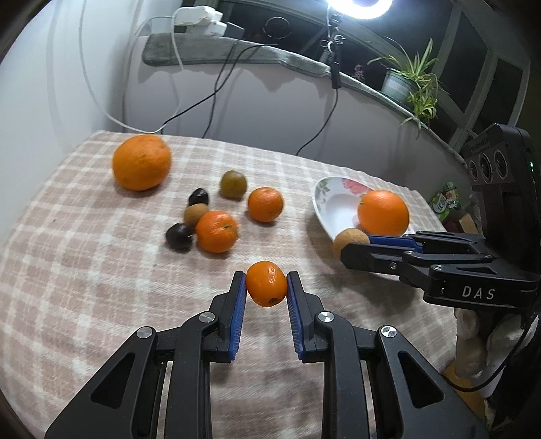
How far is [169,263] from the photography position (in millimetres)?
160

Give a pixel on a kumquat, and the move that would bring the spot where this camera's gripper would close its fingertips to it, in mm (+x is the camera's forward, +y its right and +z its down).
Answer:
[266, 284], offset (-21, 0, -2)

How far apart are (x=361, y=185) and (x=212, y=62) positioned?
395mm

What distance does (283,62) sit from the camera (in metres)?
0.345

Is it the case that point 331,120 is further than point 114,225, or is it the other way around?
point 331,120

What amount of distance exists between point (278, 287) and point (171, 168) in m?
0.222

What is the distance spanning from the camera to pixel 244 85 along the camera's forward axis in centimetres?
39.6

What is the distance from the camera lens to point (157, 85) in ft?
1.162

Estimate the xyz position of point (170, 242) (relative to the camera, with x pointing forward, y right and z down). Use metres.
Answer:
(0.166, -0.083, 0.016)

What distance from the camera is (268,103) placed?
1.429ft

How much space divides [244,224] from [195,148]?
0.166 m

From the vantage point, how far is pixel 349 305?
17.9 centimetres

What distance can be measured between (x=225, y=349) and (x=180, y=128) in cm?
52.0

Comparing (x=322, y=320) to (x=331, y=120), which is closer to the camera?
(x=322, y=320)

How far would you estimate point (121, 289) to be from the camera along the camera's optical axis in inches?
5.04

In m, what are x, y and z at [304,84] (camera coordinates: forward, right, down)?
(0.404, 0.090, -0.331)

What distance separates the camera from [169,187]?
8.85 inches

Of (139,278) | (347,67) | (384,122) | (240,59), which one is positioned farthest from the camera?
(347,67)

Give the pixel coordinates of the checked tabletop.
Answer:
(84,270)
